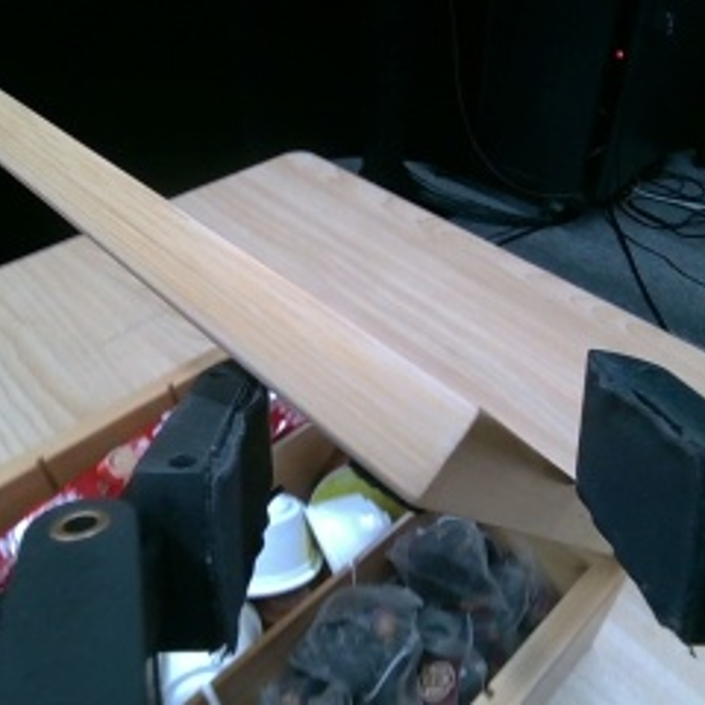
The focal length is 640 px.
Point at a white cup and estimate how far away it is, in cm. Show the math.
Location: (289, 562)
Edges: (280, 593), (302, 507)
Span in pixels = sqrt((302 - 280)^2 + (593 - 507)^2) = 89 px
Real span: about 3.6 cm
Distance from the camera = focal length * real span / span in pixels = 640 * 3.6 / 89 = 25.9 cm
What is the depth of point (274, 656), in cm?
23.7
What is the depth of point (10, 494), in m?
0.290
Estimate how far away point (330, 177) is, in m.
0.648
